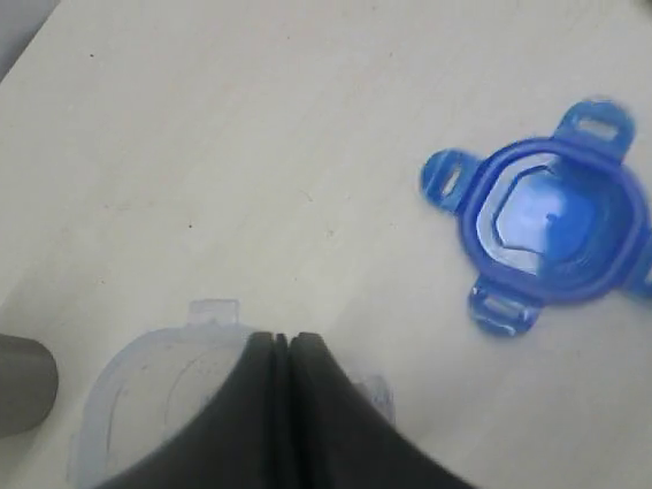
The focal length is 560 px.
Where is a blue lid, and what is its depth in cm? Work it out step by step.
Pixel: (553, 213)
Edges: (523, 140), (567, 302)
Apparent span = sqrt((567 - 523)^2 + (302 - 140)^2) = 168 px
True span ≈ 9.2 cm
Distance = focal length * true span / apparent span = 560 * 9.2 / 168 = 30.7 cm
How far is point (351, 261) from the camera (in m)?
0.337
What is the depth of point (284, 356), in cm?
10.2
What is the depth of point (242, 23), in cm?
40.0
